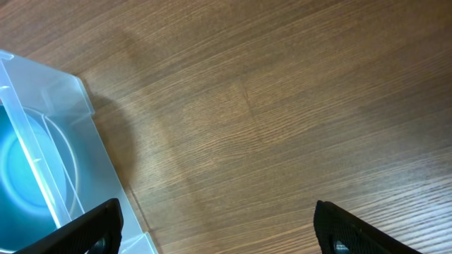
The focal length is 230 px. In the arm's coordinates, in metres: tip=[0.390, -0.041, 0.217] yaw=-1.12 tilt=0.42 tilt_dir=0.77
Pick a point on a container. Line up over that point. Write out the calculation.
Container: at (58, 177)
Going straight down, the gripper lands at: (247, 146)
Offset right in the image ≈ -0.192 m
Offset up in the image ≈ -0.026 m
Image right, in the arm's axes = (cos(yaw), sin(yaw)) = (cos(-1.12), sin(-1.12)) = (0.436, -0.900)
Image up, in the arm's axes = (-sin(yaw), cos(yaw)) = (0.900, 0.436)
Move = offset right · image right + offset up · image up = -0.192 · (0.436, -0.900) + (-0.026) · (0.900, 0.436) = (-0.107, 0.161) m
Goal = tip + move = (0.390, -0.041) + (-0.107, 0.161) = (0.283, 0.120) m
Length of the move = √((-0.107)² + 0.161²) = 0.193 m
Lined up before moving (within 0.02 m)? 0.193 ≥ 0.02, so no
